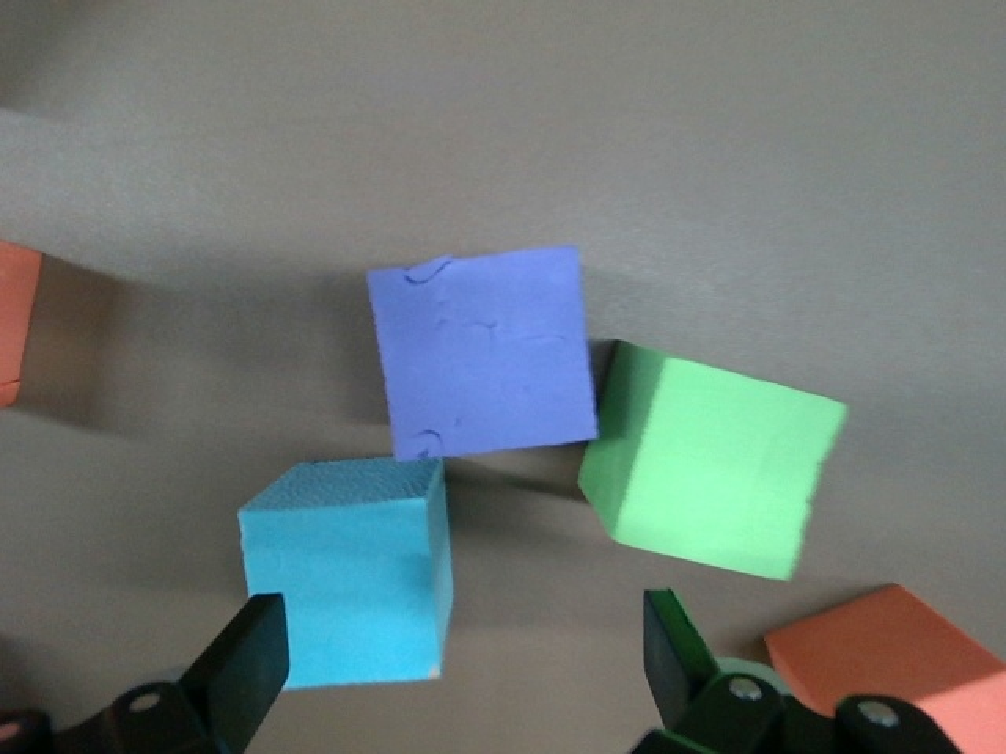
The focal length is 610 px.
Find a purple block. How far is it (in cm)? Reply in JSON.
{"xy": [483, 333], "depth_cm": 18.0}
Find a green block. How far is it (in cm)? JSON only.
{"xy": [700, 470], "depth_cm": 18.5}
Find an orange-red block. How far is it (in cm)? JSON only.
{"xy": [882, 643], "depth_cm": 22.7}
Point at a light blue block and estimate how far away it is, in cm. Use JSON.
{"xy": [343, 534], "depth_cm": 18.8}
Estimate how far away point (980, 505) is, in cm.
25.2
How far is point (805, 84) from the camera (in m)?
0.229
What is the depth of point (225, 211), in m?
0.232
